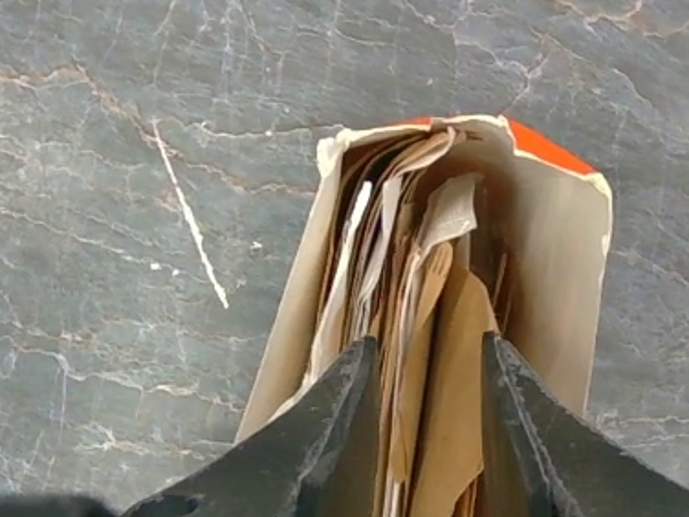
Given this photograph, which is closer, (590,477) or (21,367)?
(590,477)

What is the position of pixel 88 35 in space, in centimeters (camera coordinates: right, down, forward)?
(-8.5, -7.5, 27.9)

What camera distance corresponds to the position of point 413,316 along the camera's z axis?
0.161 metres

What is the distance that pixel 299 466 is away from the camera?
8.7 cm

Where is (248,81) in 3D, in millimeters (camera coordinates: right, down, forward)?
(-32, -61, 280)

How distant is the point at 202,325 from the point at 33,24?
0.378 ft

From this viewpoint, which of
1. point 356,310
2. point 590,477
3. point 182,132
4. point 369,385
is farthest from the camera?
point 182,132

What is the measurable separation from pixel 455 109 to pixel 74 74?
13.0 cm

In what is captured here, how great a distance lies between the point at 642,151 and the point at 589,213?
148 millimetres

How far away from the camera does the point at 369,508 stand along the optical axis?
0.407ft

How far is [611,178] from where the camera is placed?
11.16 inches

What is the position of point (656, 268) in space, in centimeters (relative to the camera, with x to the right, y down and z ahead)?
(11.7, 0.4, 28.5)

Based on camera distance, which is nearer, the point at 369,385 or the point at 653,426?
the point at 369,385

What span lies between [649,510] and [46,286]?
0.248 m

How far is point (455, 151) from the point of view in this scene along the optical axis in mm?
164

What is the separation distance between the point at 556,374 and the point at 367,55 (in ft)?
0.516

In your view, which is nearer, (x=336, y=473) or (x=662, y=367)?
(x=336, y=473)

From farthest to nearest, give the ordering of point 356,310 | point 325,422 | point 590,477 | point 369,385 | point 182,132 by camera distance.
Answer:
point 182,132 → point 356,310 → point 369,385 → point 325,422 → point 590,477

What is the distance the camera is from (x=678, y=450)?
11.31 inches

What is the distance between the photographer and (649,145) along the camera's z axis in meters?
0.283

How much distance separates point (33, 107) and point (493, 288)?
0.181 meters

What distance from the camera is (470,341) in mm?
164

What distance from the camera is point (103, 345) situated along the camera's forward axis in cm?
28.2
